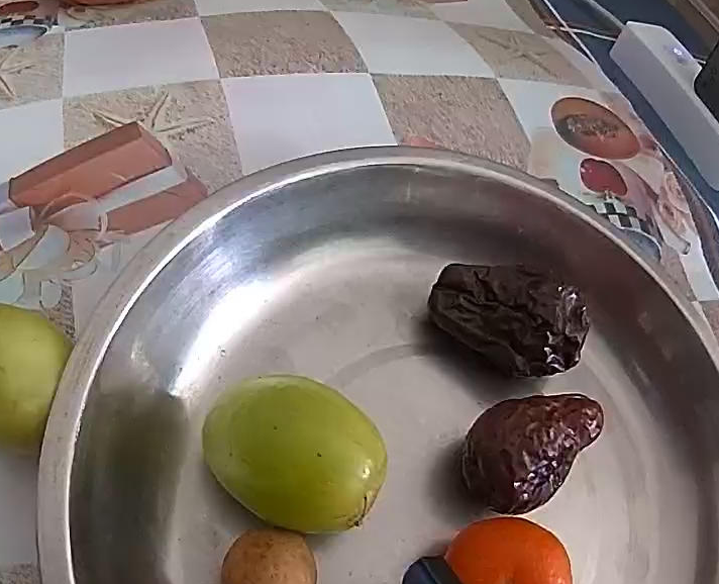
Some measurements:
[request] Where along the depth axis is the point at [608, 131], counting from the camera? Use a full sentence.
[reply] From where the picture was taken, the point at [608, 131] is about 29.0 centimeters away.
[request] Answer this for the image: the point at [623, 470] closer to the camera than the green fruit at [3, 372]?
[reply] no
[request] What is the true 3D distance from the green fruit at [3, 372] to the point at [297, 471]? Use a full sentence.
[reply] Going straight from the green fruit at [3, 372] to the point at [297, 471] covers 7.9 centimeters.
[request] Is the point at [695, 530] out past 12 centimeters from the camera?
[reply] yes
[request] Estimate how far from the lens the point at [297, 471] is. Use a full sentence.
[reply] The point at [297, 471] appears at a camera distance of 14.5 centimeters.
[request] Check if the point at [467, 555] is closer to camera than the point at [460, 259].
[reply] yes
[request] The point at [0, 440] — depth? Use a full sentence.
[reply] The depth of the point at [0, 440] is 13.8 centimeters.
